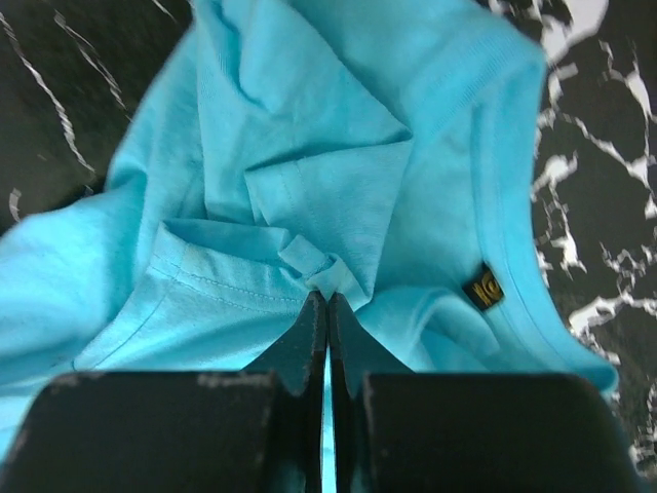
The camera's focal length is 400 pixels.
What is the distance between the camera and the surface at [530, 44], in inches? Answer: The camera is 5.5 in from the surface at [530, 44].
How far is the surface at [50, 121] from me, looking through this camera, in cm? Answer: Around 16.0 cm.
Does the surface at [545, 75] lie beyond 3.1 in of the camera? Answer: yes
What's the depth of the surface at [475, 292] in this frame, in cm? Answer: 18.1 cm or so.
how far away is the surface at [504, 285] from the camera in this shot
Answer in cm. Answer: The camera is 18.1 cm from the surface at [504, 285].
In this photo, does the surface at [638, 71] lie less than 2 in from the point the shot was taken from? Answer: no
